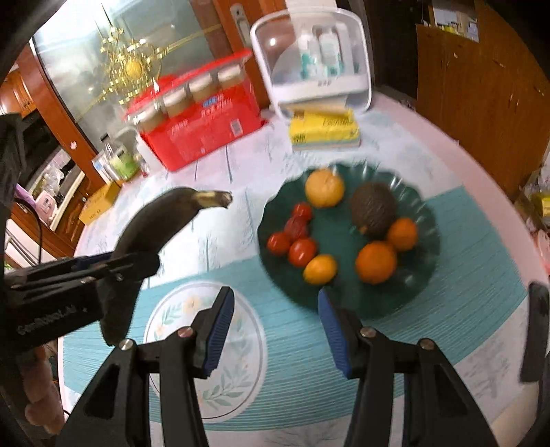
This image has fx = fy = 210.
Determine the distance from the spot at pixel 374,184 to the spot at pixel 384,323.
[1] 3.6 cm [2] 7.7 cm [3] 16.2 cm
[3]
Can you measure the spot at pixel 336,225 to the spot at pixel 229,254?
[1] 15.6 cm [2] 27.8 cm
[1]
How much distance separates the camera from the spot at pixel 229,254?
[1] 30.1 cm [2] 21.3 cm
[1]
